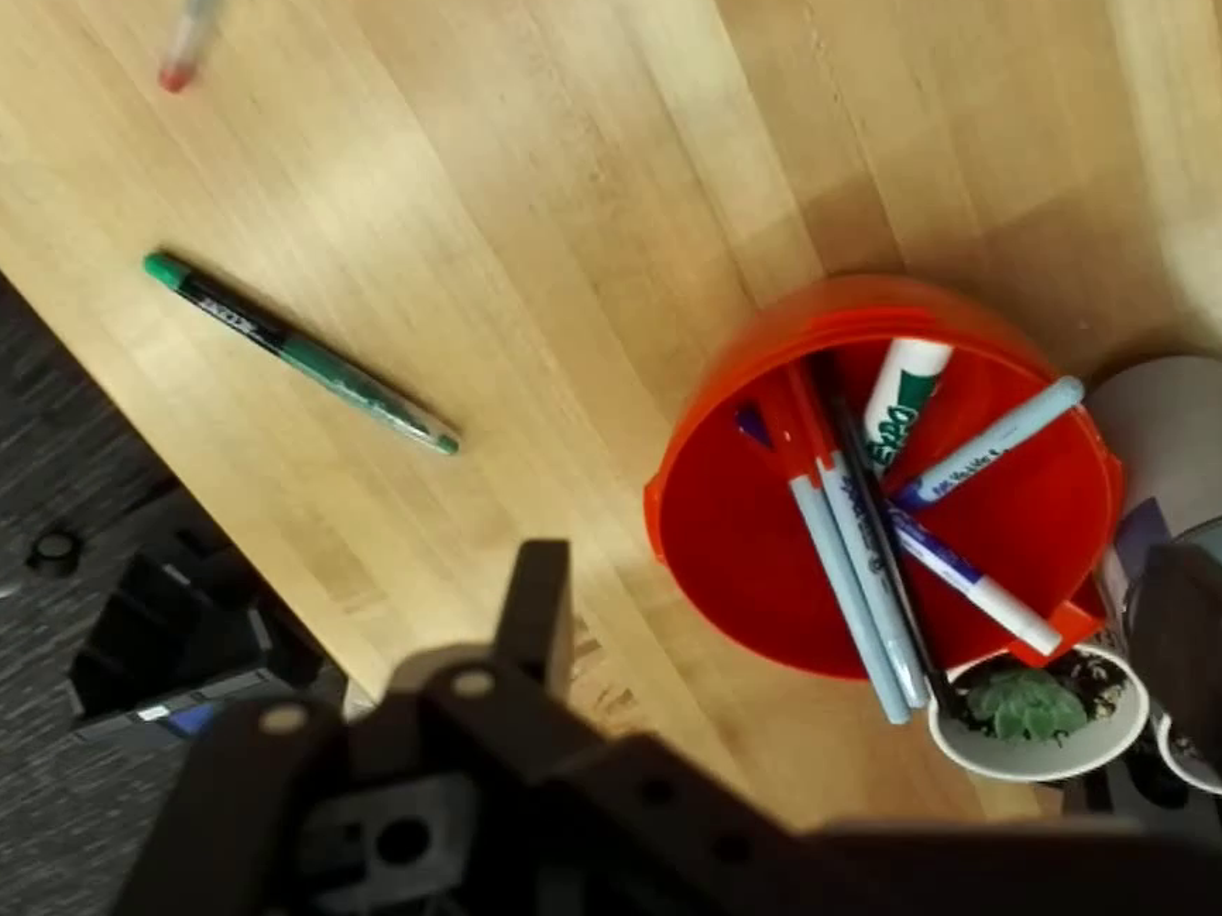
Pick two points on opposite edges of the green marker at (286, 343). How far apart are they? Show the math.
Real size ≈ 13.6 cm
Edges: (145, 258), (459, 448)
Apparent size = √((459 - 145)² + (448 - 258)²) = 367 px
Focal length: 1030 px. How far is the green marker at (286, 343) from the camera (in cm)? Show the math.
Depth = focal length · real size / apparent size = 1030 · 13.6 / 367 = 38.2 cm
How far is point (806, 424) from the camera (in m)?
0.357
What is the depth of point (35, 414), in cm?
175.6
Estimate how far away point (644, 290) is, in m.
0.377
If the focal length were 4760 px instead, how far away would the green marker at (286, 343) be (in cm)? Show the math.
Depth = focal length · real size / apparent size = 4760 · 13.6 / 367 = 176.4 cm
